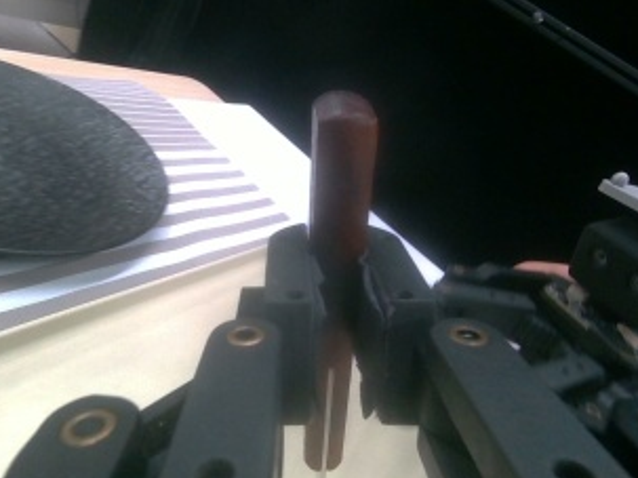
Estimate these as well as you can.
Input: Could you tell me how far apart the dark red-brown handle at x=344, y=182 and pixel x=436, y=329 really are? (Unit: inches) Digits only.
Output: 1.2
Input: Which is farther out, pixel x=53, y=13 or pixel x=422, y=198?
Output: pixel x=53, y=13
Input: Hey, which is nearer the camera, pixel x=497, y=137 or pixel x=436, y=329?
Output: pixel x=436, y=329
Input: Work out how far pixel x=569, y=382 is from pixel x=53, y=13. (Unit: inches) Digits only.
Output: 68.2
Input: How far does the camera sit from the dark red-brown handle at x=344, y=182? (Unit: inches) Digits only.
Output: 3.3
Input: Distance from pixel x=497, y=137 to pixel x=352, y=156? (Unit: inches) Digits only.
Output: 31.7
Input: What's the distance between pixel x=422, y=198 and pixel x=41, y=396? (Unit: inches) Digits only.
Output: 30.6
Input: hey which is further back, pixel x=352, y=156 or pixel x=569, y=382
Output: pixel x=569, y=382
